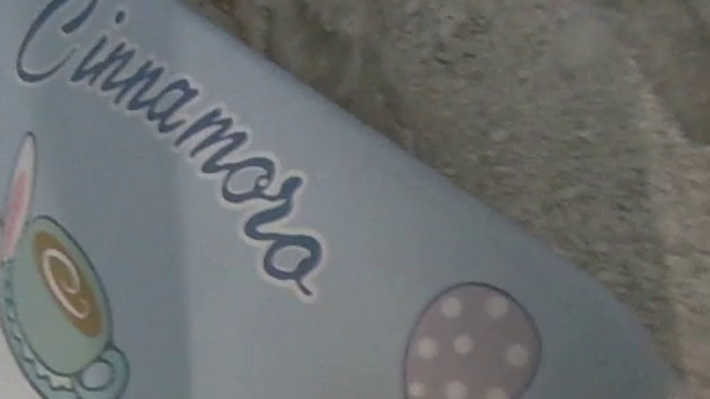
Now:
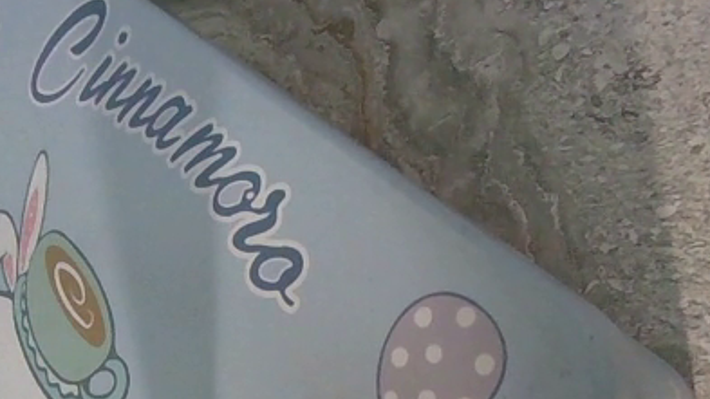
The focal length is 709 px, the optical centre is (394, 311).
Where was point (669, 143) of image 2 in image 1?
[501, 78]
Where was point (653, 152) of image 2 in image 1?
[488, 86]
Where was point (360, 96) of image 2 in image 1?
hidden
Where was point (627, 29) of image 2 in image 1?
out of view
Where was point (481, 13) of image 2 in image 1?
out of view
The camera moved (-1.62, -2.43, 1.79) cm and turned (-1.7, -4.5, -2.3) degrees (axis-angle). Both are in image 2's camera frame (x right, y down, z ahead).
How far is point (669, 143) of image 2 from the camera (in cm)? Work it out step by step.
Same point in image 1: (501, 78)
Lens distortion: small
Corrected for the turn = (501, 78) rotated by (1.7, 4.5, 2.3) degrees = (570, 56)
Parallax in x = 570 - 669 = -99 px
Pixels from centre = 570 - 394 = 176 px
Depth = (focal length * move right - pixels from centre * move ahead) / parallax = (709 * (-1.62) - 176 * 1.79) / (-99) = (-1148.58 - 315.04) / (-99) = -1463.62 / (-99) = 14.8 cm
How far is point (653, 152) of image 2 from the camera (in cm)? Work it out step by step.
Same point in image 1: (488, 86)
Lens distortion: small
Corrected for the turn = (488, 86) rotated by (1.7, 4.5, 2.3) degrees = (556, 64)
Parallax in x = 556 - 653 = -97 px
Pixels from centre = 556 - 394 = 162 px
Depth = (focal length * move right - pixels from centre * move ahead) / parallax = (709 * (-1.62) - 162 * 1.79) / (-97) = (-1148.58 - 289.98) / (-97) = -1438.56 / (-97) = 14.8 cm
